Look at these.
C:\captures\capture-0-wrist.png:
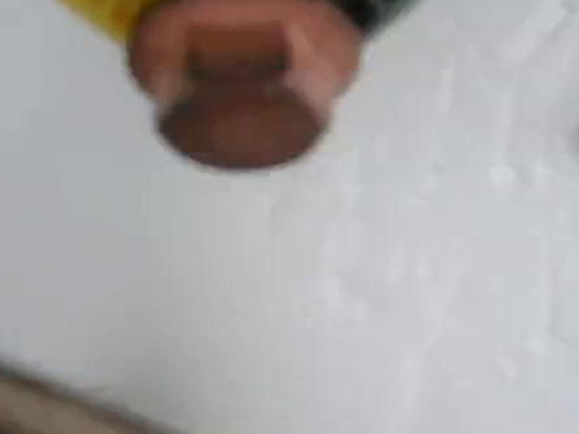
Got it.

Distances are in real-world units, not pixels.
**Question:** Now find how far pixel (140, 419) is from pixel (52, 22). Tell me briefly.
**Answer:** Straight line: 13.4 centimeters.

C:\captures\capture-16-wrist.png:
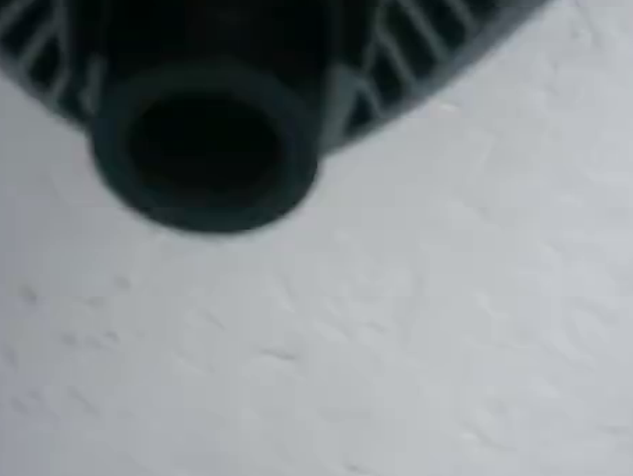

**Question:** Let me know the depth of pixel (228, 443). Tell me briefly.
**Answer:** About 22.8 centimeters.

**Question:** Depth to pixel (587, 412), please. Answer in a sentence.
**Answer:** I'd estimate 20.5 centimeters.

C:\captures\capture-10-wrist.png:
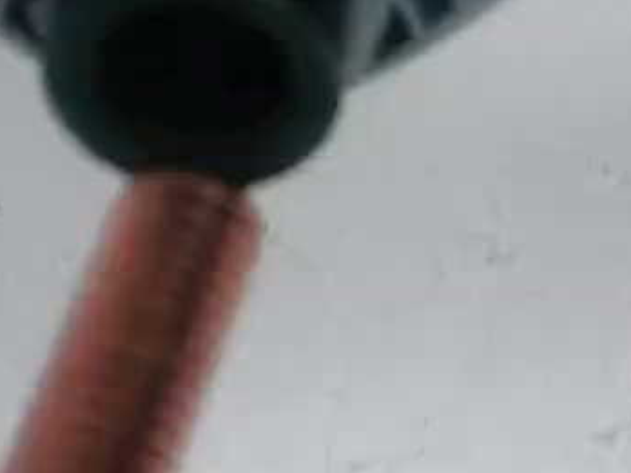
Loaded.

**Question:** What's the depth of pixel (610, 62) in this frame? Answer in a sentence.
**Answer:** I'd say 24.4 centimeters.

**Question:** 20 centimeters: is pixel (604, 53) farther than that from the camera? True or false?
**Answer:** True

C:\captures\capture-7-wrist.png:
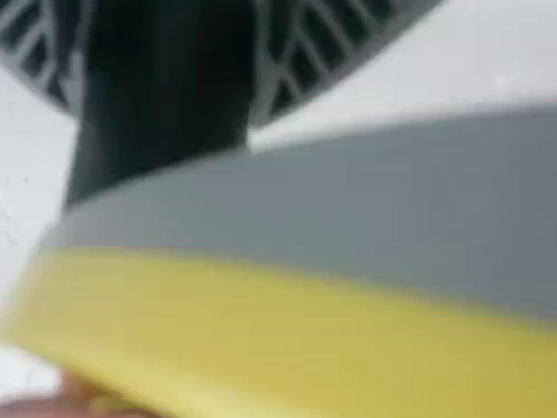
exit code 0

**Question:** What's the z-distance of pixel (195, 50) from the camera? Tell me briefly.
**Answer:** Around 8.2 centimeters.

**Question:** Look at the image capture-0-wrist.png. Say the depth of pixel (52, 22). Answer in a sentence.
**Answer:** Pixel (52, 22) sits about 18.5 centimeters away.

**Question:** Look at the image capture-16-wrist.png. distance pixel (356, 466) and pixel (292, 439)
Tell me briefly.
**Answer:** 2.5 centimeters or so.

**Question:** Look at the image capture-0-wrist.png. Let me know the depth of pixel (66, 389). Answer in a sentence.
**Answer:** It's 19.2 centimeters away.

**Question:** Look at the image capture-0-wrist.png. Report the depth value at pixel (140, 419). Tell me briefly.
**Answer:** Looks like 19.7 centimeters.

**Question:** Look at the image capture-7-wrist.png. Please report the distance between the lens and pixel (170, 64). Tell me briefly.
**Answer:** Maybe 8.1 centimeters.

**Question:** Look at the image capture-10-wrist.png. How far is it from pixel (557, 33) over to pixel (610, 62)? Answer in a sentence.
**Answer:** The distance is about 1.9 centimeters.

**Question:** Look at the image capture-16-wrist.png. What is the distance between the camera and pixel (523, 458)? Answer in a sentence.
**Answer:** The depth is 20.4 centimeters.

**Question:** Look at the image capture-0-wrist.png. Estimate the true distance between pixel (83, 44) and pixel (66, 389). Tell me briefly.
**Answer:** Straight line: 11.3 centimeters.

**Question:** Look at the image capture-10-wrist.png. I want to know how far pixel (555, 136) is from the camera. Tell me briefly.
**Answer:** Maybe 24.5 centimeters.

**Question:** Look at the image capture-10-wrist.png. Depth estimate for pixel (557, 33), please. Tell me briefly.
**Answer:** Somewhere near 24.7 centimeters.

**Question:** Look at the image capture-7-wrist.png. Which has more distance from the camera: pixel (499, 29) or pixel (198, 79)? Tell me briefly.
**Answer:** Pixel (499, 29), by depth.

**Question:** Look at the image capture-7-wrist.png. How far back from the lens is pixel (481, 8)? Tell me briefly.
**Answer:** Looks like 34.9 centimeters.

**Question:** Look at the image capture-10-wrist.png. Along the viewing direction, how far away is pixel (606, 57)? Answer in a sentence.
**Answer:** I'd say 24.4 centimeters.

